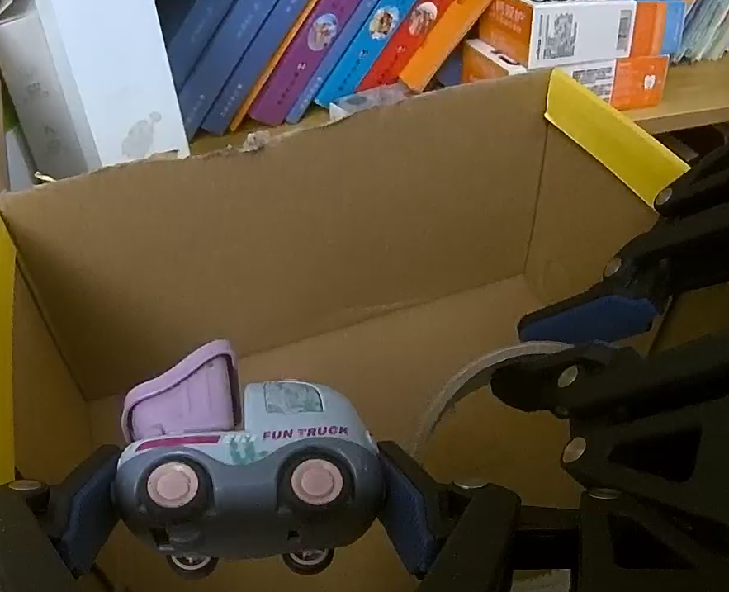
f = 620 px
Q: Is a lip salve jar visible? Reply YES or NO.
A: NO
Q: The surface at (715, 204) is how far from the surface at (409, 484)?
A: Around 0.112 m, point to point.
Q: Locate a toy truck and estimate the distance from the camera (m).
A: (241, 462), 0.117 m
